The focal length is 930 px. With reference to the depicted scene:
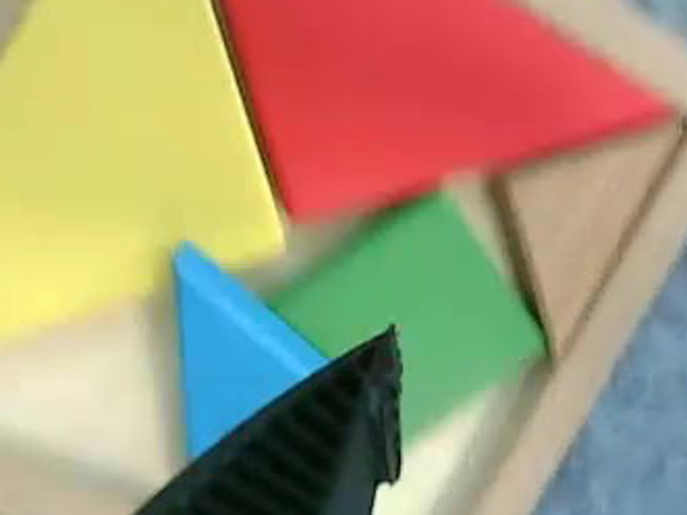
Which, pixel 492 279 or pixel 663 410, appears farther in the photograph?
pixel 663 410

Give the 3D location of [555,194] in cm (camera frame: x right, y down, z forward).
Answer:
(3.6, -1.1, 15.7)

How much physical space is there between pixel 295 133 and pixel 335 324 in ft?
0.104

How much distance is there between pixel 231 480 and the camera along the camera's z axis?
0.100 metres

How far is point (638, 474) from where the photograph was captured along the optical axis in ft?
0.596

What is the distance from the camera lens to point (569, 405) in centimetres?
16.7

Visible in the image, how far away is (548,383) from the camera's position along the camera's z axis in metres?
0.165

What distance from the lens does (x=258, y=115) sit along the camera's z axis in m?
0.146

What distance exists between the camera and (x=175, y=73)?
142mm

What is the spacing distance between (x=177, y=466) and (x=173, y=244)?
1.60 inches

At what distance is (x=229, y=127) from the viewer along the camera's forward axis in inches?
5.71

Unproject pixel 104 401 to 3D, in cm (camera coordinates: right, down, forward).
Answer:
(-3.8, 2.3, 15.9)

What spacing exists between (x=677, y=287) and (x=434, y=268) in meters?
0.053

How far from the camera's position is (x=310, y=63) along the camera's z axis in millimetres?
145

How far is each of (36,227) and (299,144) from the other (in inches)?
1.58

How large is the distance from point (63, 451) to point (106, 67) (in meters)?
0.063

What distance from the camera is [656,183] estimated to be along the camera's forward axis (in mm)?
161

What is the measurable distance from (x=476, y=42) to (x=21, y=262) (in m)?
0.077

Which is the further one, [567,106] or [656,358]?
[656,358]

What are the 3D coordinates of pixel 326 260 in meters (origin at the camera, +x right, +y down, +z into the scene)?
(-0.003, 0.000, 0.156)

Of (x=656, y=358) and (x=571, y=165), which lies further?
(x=656, y=358)
